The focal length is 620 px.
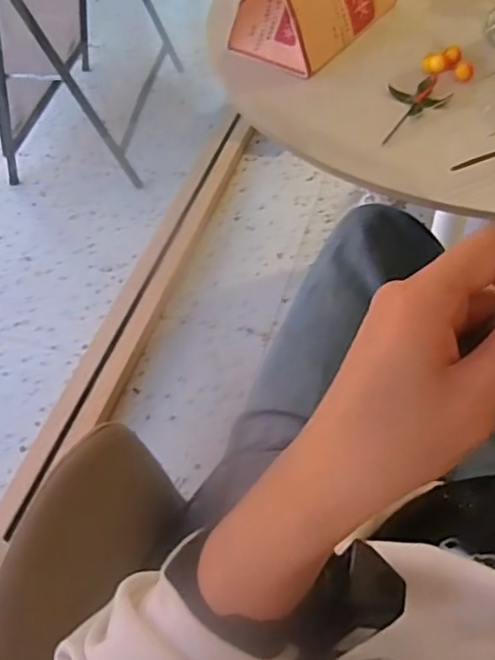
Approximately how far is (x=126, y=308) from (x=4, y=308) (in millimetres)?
302

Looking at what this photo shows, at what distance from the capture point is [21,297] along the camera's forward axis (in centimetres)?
144.5

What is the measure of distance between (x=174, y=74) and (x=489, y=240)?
178.4 cm

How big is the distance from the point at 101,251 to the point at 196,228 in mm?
238

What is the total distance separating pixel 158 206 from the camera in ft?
5.075

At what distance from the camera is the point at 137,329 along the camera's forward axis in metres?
1.312

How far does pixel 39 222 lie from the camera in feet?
5.280

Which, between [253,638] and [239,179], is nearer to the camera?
[253,638]

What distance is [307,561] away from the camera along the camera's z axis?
23.9 centimetres

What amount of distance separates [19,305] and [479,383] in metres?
1.352

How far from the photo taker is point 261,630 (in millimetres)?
285

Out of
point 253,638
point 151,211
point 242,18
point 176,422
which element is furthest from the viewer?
point 151,211

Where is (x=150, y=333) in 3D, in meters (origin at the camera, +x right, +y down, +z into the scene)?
(-0.203, 0.005, 1.323)

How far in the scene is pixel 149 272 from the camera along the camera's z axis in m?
1.386

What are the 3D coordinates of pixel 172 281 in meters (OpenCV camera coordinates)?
(-0.164, -0.108, 1.378)

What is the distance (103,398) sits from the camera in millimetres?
1209

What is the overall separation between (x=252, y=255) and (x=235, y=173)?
300 mm

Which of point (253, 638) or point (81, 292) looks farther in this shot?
point (81, 292)

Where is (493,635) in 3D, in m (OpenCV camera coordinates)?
(0.111, 0.136, 0.291)

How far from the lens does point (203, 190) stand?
1533mm

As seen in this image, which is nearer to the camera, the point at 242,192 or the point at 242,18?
the point at 242,18

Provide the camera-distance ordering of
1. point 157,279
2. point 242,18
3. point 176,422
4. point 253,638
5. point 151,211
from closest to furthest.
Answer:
1. point 253,638
2. point 242,18
3. point 176,422
4. point 157,279
5. point 151,211

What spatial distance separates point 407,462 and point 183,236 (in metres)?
1.263
